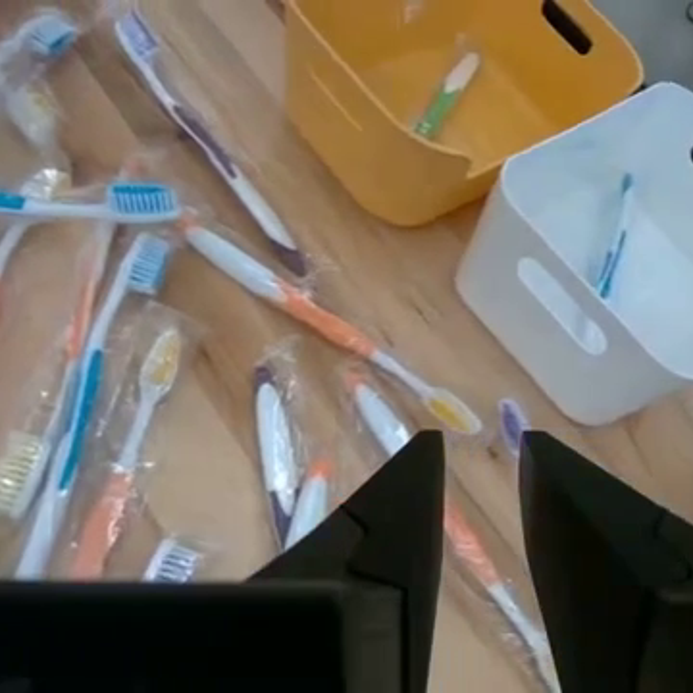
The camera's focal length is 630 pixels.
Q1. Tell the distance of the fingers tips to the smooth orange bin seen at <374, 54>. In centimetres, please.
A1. It's 36.6 cm.

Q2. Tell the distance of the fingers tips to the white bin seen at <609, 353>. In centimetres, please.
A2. It's 19.5 cm.

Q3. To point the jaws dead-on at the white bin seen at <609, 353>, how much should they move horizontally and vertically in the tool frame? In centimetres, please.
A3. You'd move 7.5 cm right and 4.7 cm down.

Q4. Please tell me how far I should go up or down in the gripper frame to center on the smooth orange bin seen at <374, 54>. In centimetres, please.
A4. The gripper should go 9.3 cm up.

